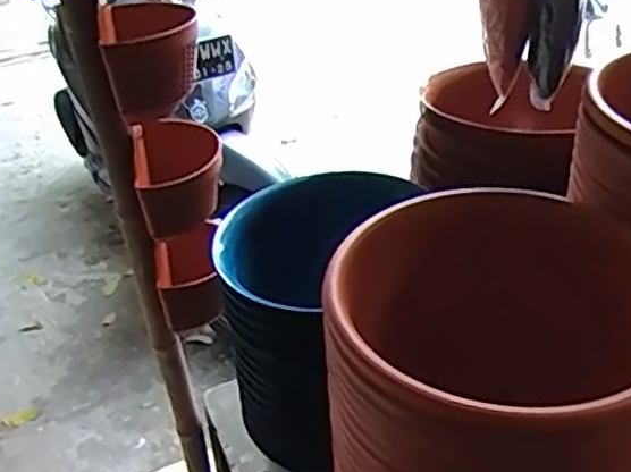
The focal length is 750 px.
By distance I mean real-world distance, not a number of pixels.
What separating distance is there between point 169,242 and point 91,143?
1.44 m

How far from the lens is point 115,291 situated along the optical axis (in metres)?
2.32

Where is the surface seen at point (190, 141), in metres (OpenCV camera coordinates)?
(-0.179, -0.135, 1.065)

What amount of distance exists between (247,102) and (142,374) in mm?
791

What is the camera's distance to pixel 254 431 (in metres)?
1.01

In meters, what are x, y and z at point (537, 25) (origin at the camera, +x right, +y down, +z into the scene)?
(0.223, -0.211, 0.754)

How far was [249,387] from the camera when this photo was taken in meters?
0.97

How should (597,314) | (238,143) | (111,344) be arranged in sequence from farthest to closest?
(238,143)
(111,344)
(597,314)

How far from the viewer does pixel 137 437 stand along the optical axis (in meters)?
1.84

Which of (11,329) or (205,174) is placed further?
(11,329)

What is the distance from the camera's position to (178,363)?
49.32 inches

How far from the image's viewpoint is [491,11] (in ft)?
2.52

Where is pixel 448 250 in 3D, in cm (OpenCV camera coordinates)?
(12.5, 1.3, 70.2)

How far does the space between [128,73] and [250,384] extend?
16.40 inches

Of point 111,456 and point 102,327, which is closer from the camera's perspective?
point 111,456

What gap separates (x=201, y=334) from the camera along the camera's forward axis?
6.990ft

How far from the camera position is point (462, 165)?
3.431ft

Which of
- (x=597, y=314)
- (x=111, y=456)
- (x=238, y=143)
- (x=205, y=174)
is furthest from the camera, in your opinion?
(x=238, y=143)

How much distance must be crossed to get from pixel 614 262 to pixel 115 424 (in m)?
1.50

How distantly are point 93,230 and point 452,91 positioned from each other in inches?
66.77

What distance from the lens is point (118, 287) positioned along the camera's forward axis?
2309 mm

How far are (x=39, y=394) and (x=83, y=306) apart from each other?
0.35 meters

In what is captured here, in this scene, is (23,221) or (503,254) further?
(23,221)
